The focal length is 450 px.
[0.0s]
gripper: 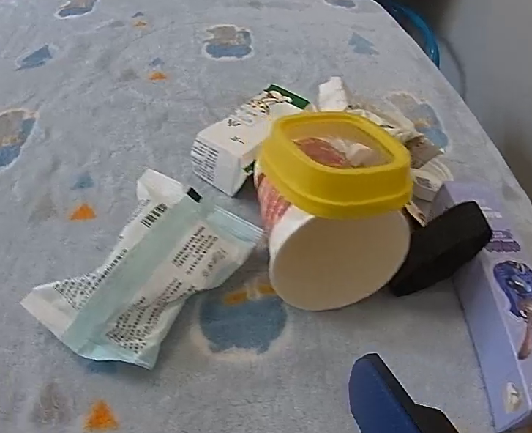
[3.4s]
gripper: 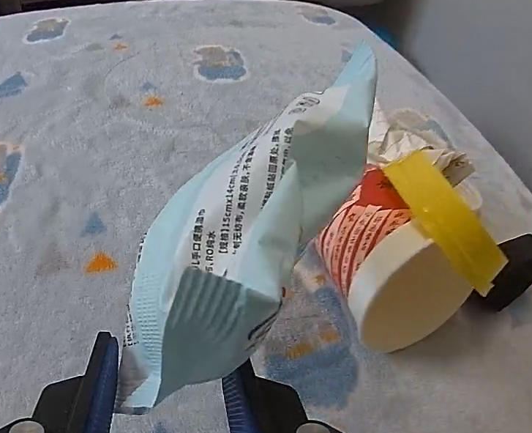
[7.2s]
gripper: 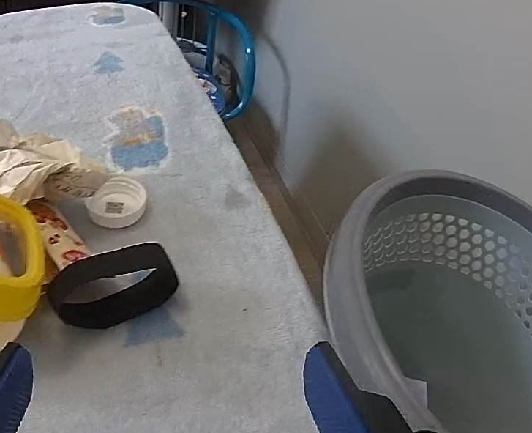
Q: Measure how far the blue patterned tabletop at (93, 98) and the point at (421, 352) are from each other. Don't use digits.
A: four hundred twenty-two millimetres
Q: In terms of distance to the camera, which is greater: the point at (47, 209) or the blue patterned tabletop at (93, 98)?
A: the blue patterned tabletop at (93, 98)
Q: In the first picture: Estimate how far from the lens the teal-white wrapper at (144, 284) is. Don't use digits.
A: two hundred millimetres
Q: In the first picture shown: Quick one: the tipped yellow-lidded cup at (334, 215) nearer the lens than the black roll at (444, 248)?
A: yes
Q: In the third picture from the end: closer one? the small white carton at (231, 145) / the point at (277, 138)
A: the point at (277, 138)
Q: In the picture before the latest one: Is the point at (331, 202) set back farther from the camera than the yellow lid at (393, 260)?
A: no
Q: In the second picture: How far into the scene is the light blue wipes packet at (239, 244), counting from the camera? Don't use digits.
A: eighty-five millimetres
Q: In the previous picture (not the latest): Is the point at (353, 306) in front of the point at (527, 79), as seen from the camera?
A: yes
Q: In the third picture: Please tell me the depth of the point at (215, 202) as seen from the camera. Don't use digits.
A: three hundred six millimetres
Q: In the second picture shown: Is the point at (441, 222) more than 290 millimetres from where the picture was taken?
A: no
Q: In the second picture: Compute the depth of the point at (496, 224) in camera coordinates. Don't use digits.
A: two hundred ninety-six millimetres
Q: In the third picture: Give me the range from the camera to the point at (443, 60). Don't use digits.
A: five hundred thirty millimetres
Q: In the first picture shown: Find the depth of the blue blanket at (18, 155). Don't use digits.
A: two hundred ninety-six millimetres
